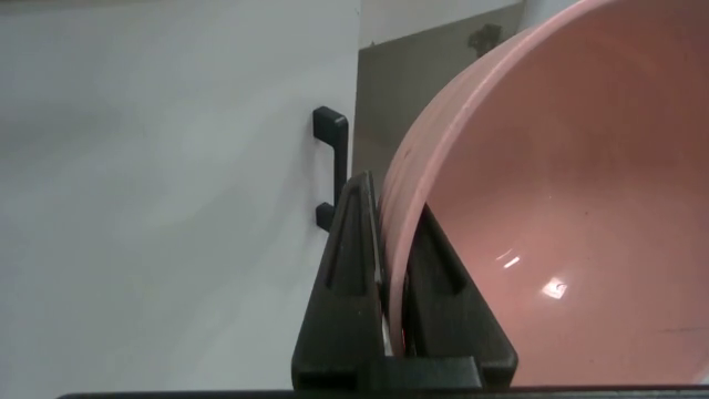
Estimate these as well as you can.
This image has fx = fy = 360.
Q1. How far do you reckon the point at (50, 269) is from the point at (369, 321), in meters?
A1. 0.145

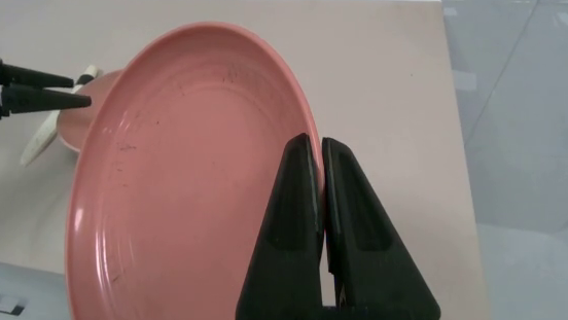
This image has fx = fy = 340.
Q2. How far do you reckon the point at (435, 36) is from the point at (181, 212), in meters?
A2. 0.550

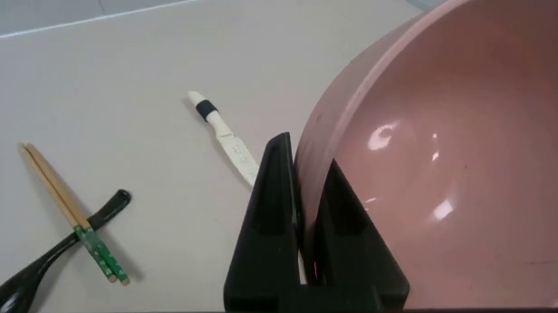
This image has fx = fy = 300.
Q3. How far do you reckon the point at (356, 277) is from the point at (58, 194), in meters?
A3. 0.346

